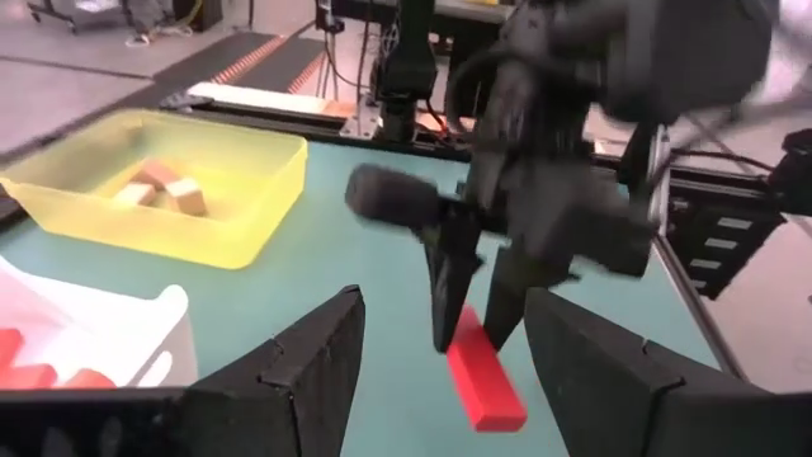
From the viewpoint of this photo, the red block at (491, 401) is 0.23 m away.
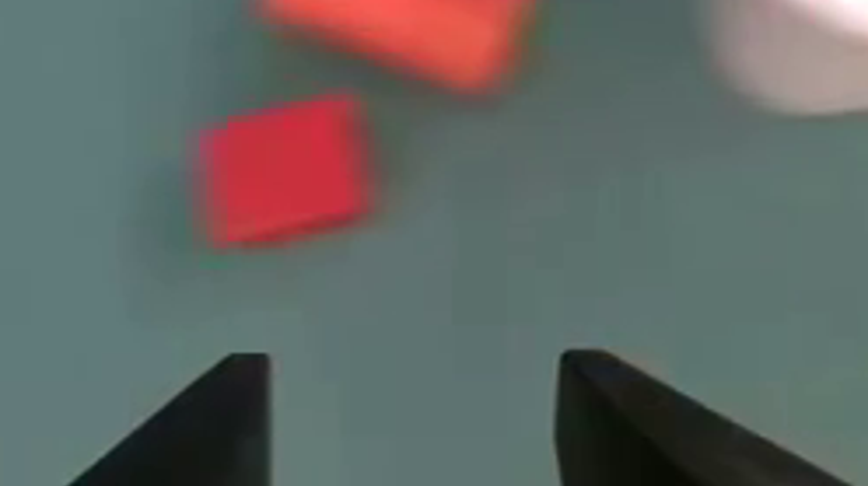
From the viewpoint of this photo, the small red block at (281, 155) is 0.28 m away.
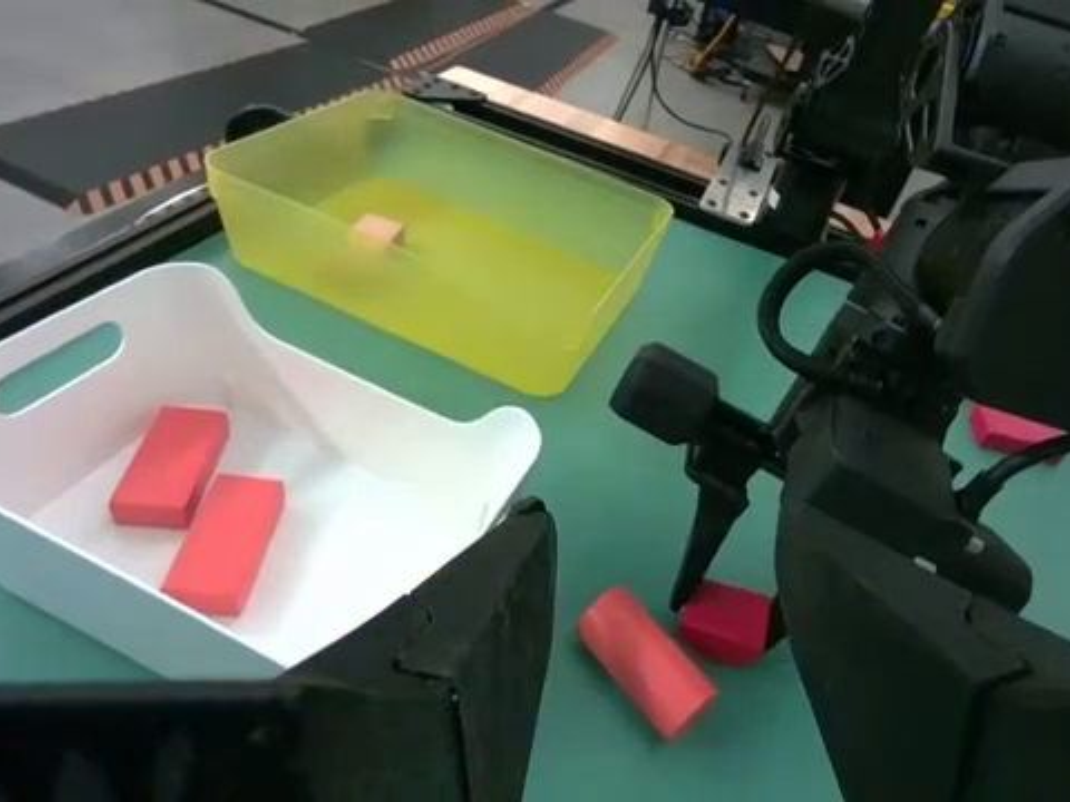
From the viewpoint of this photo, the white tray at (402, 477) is 0.36 m away.
